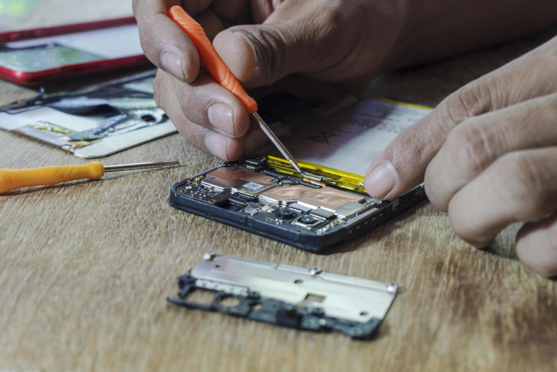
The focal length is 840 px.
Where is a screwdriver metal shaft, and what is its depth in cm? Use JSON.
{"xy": [138, 166], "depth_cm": 32.1}
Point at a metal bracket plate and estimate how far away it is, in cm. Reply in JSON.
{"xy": [290, 295], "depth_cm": 24.3}
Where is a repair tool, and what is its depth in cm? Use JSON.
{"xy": [225, 73], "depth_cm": 32.6}
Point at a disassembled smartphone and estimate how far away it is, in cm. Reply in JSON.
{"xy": [310, 191], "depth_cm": 29.2}
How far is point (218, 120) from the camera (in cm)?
32.6
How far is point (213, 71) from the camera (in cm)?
32.8
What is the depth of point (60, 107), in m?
0.385
